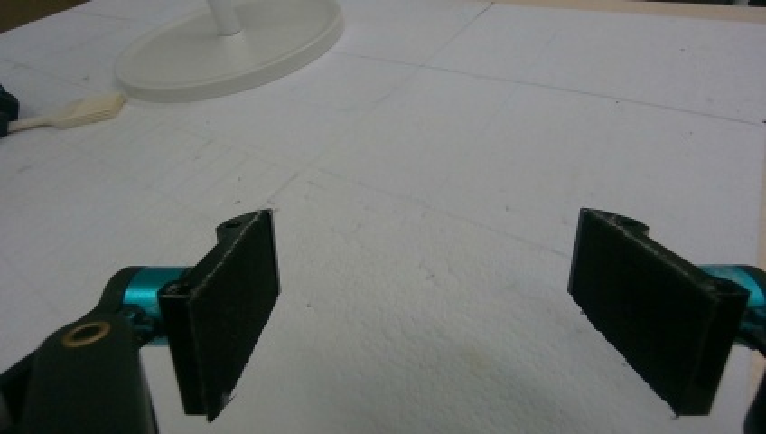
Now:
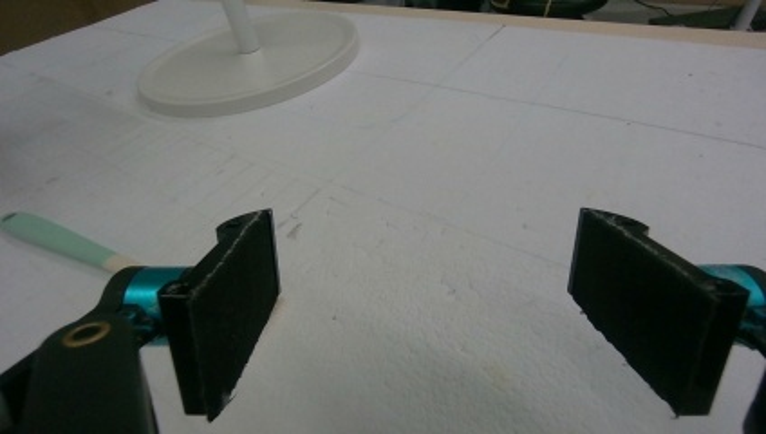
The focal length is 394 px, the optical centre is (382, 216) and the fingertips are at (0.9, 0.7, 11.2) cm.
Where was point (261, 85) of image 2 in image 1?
[241, 68]
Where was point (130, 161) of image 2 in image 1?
[106, 148]
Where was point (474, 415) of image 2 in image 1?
[449, 403]
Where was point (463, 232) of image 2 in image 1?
[443, 215]
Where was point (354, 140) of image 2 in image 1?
[336, 122]
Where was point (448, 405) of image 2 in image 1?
[423, 394]
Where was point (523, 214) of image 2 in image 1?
[505, 195]
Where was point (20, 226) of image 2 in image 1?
out of view
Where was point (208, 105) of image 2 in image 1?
[187, 89]
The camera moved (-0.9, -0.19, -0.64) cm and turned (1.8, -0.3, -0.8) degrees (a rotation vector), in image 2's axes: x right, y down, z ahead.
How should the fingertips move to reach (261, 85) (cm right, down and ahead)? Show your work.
In image 1: (241, 68)
Lens distortion: small
Without the rotation = (241, 68) rotated by (-1.8, 0.3, 0.8) degrees = (247, 80)
Disparity in x = 247 - 261 = -14 px
Pixels from centre = 247 - 382 = -135 px
Depth = (focal length * move right - pixels from centre * move ahead) / disparity = (394 * (-0.9) - (-135) * (-0.64)) / (-14) = (-354.6 - 86.4) / (-14) = -441 / (-14) = 31.5 cm
Right of the camera = (x - centre x) * depth / focal length = (261 - 382) * 31.5 / 394 = -9.7 cm
Down from the camera = (y - centre y) * depth / focal length = (85 - 216) * 31.5 / 394 = -10.5 cm
Offset = (right, down, depth) - fingertips = (-9.7, -10.5, 31.5) - (0.9, 0.7, 11.2) = (-10.6, -11.2, 20.3) cm
Between the fingers? no
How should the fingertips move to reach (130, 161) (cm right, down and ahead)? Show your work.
In image 1: (106, 148)
Lens distortion: small
Without the rotation = (106, 148) rotated by (-1.8, 0.3, 0.8) degrees = (111, 157)
Disparity in x = 111 - 130 = -19 px
Pixels from centre = 111 - 382 = -271 px
Depth = (focal length * move right - pixels from centre * move ahead) / disparity = (394 * (-0.9) - (-271) * (-0.64)) / (-19) = (-354.6 - 173.44) / (-19) = -528.04 / (-19) = 27.8 cm
Right of the camera = (x - centre x) * depth / focal length = (130 - 382) * 27.8 / 394 = -17.8 cm
Down from the camera = (y - centre y) * depth / focal length = (161 - 216) * 27.8 / 394 = -3.9 cm
Offset = (right, down, depth) - fingertips = (-17.8, -3.9, 27.8) - (0.9, 0.7, 11.2) = (-18.7, -4.6, 16.6) cm
Between the fingers? no
